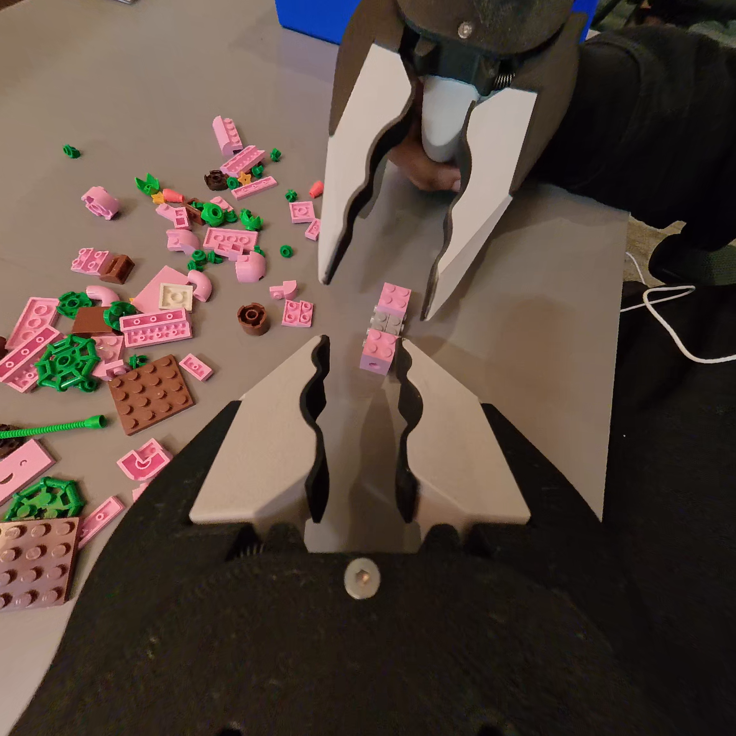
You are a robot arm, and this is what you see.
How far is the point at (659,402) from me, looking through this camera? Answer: The point at (659,402) sits 17.1 cm from the camera.
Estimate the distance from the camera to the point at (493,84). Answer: The depth of the point at (493,84) is 13.6 cm.
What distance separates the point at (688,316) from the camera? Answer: The point at (688,316) lies at roughly 20.6 cm from the camera.
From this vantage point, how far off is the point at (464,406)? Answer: The point at (464,406) sits 9.2 cm from the camera.
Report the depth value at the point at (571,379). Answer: Measured from the camera, the point at (571,379) is 18.8 cm away.
